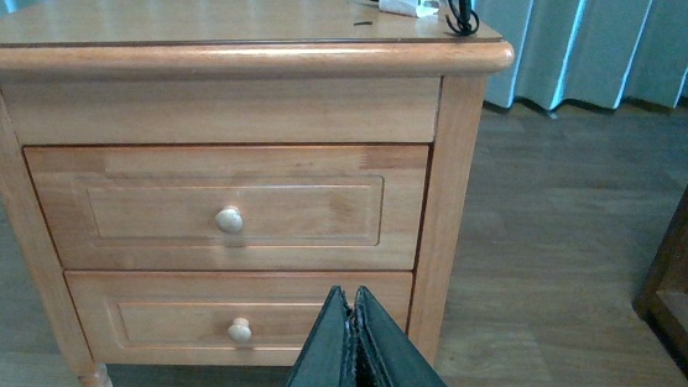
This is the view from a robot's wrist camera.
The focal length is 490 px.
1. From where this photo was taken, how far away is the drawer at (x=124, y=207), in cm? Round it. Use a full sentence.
The range from the camera to the drawer at (x=124, y=207) is 48 cm.
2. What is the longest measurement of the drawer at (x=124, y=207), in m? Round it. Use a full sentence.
Measured along its longest side, the drawer at (x=124, y=207) is about 0.37 m.
